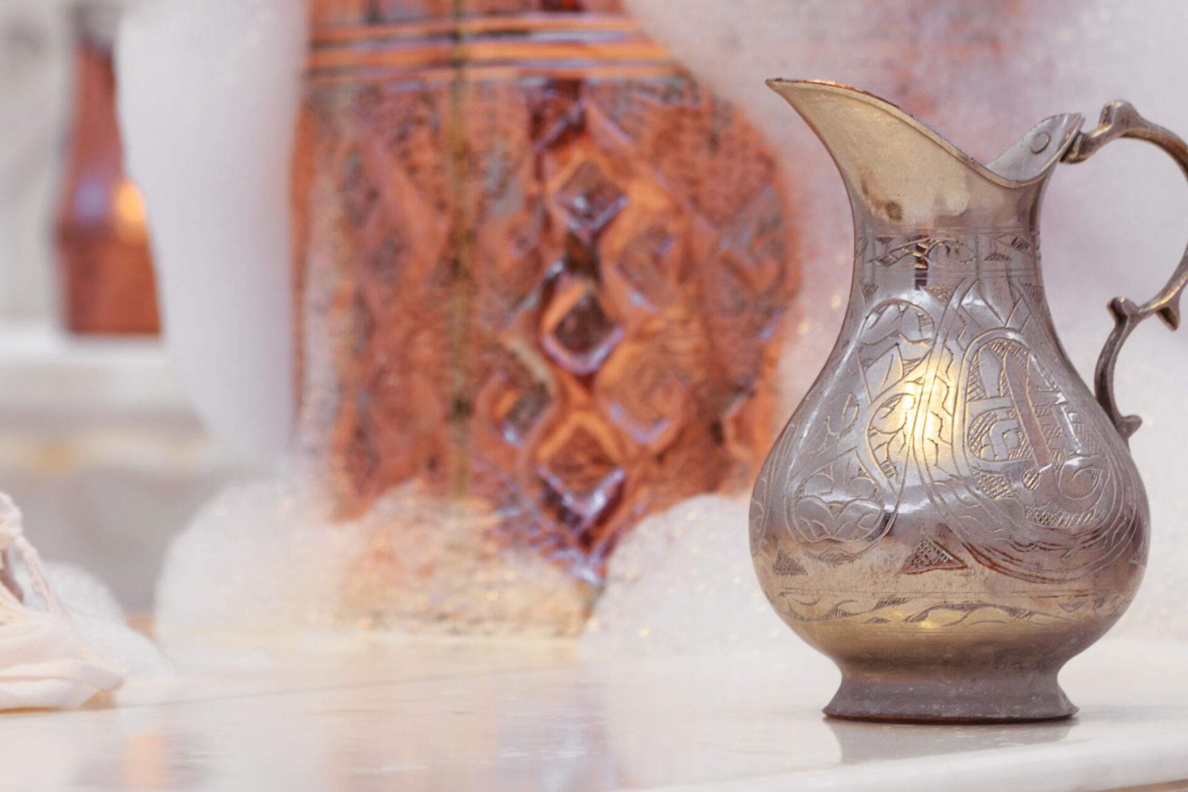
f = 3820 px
A ruler laid along the pitcher spout at pixel 924,161 would read about 0.3 ft.
The image puts the pitcher spout at pixel 924,161 at a depth of 4.1 ft.
